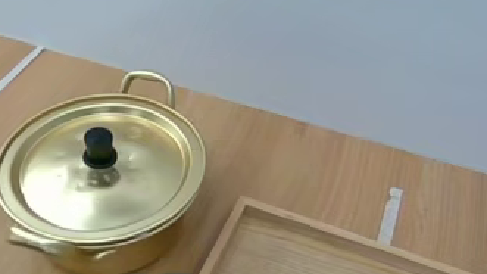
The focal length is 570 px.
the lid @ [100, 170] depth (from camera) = 45.1 cm
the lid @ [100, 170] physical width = 16.5 cm
